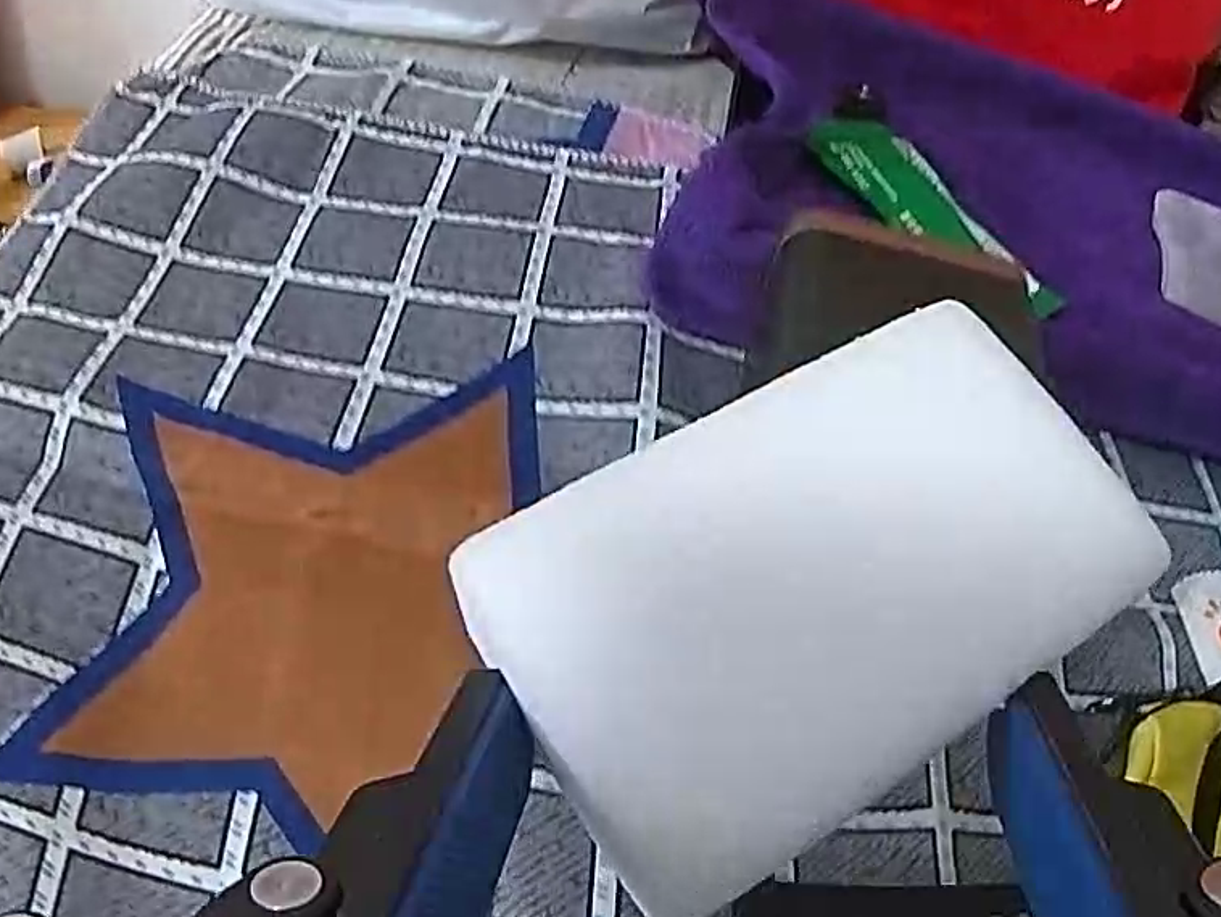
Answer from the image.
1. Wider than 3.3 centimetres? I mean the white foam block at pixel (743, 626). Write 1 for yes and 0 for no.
1
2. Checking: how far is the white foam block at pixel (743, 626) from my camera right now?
10.9 centimetres
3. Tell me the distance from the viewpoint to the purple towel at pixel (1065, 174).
46.0 centimetres
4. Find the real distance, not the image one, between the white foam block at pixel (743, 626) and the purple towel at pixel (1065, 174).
41.2 centimetres
